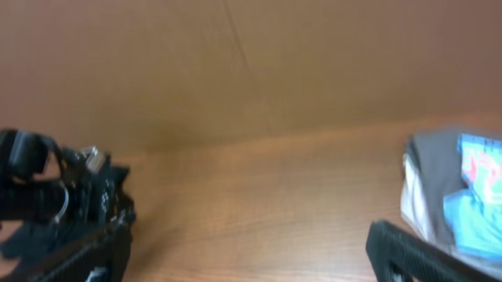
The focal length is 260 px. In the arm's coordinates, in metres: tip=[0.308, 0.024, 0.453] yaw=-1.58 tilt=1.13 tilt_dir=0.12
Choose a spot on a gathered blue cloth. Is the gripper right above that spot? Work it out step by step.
Gathered blue cloth: at (473, 204)
Where the gripper would land: below the image
Offset right in the image ~ 0.251 m
Offset up in the image ~ 0.131 m
Image right, in the arm's axes = (cos(yaw), sin(yaw)) = (cos(-1.58), sin(-1.58)) = (-0.009, -1.000)
Image up, in the arm's axes = (-sin(yaw), cos(yaw)) = (1.000, -0.009)
Move = offset right * image right + offset up * image up = 0.251 * (-0.009, -1.000) + 0.131 * (1.000, -0.009) = (0.129, -0.252) m
Target = tip + move = (0.308, 0.024) + (0.129, -0.252) = (0.437, -0.228) m
Length of the move = sqrt(0.129**2 + (-0.252)**2) = 0.283 m
Lined up (within 0.02 m)? 0.283 >= 0.02, so no
